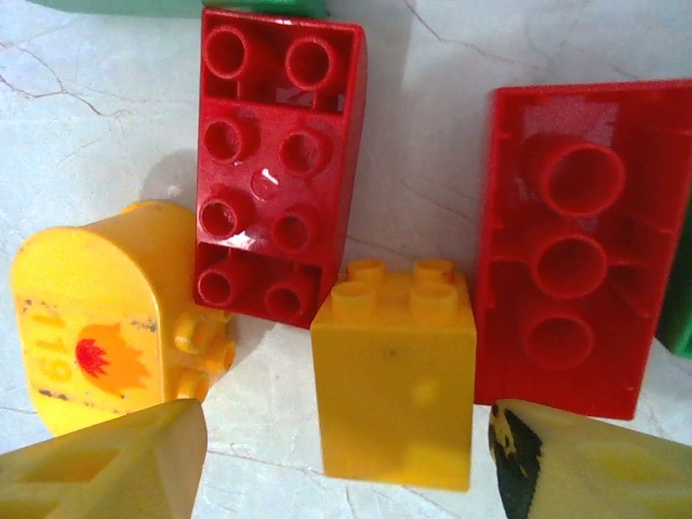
Taking the flame sticker seen at (115, 359) as zero, is the gripper's sideways error toward the camera's right or left? -> Right.
Sweeping your eyes across this photo in one direction, from which side, left or right, should you start so that the yellow brick seen at (395, 378) is seen before the flame sticker seen at (115, 359)? -> Right.
